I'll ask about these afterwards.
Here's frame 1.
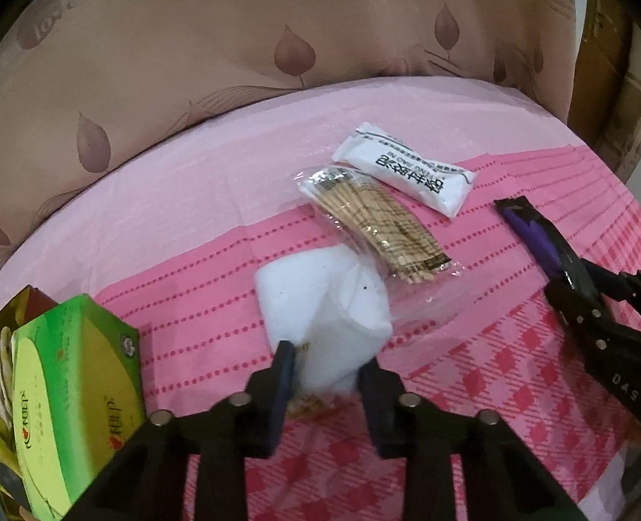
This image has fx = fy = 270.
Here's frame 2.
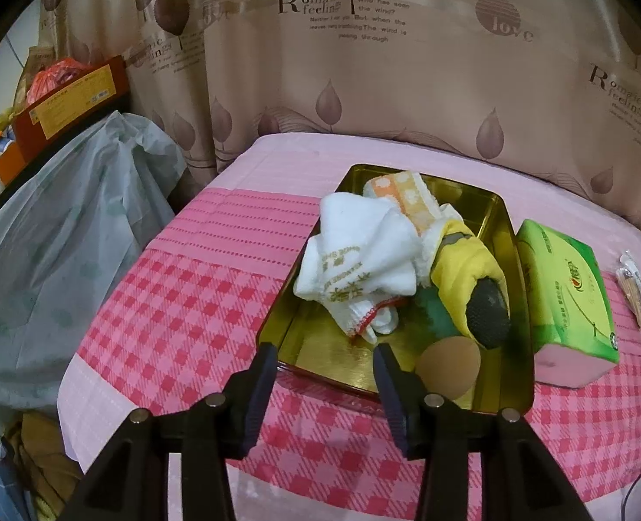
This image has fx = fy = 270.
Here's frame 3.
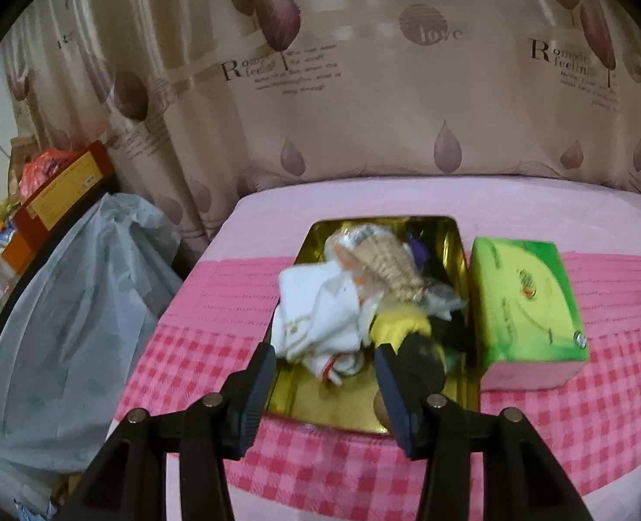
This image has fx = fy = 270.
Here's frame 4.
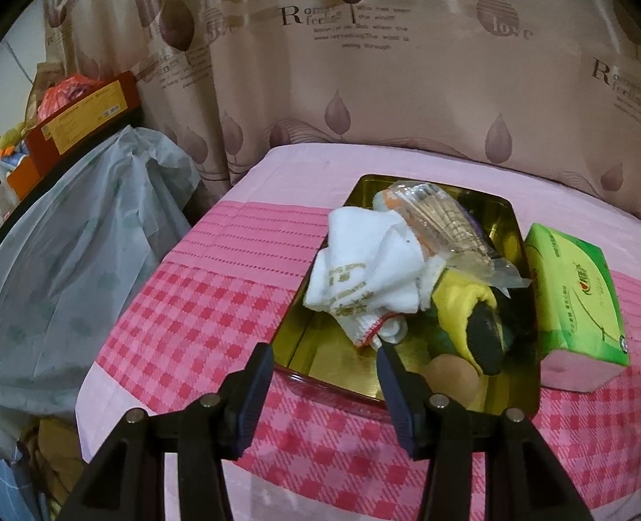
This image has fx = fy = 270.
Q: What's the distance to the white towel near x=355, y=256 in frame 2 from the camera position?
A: Roughly 16.2cm from the viewpoint.
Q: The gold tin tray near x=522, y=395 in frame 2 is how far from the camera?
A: About 11.4cm from the camera.
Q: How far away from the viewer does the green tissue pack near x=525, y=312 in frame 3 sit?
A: 15.3cm or so.
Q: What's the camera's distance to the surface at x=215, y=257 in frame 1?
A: About 17.1cm.
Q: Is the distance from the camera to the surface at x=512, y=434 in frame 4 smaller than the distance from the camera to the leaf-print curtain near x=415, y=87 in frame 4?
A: yes
